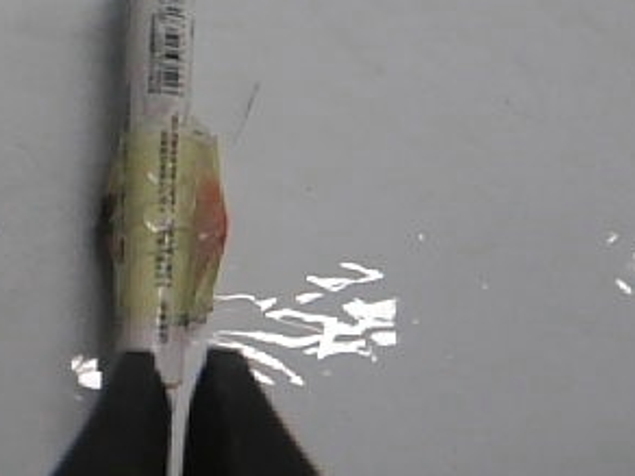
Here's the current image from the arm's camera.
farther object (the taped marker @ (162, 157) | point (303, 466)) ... the taped marker @ (162, 157)
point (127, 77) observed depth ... 24.0 centimetres
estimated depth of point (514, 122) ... 29.3 centimetres
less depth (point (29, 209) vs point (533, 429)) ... point (29, 209)
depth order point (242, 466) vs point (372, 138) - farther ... point (372, 138)
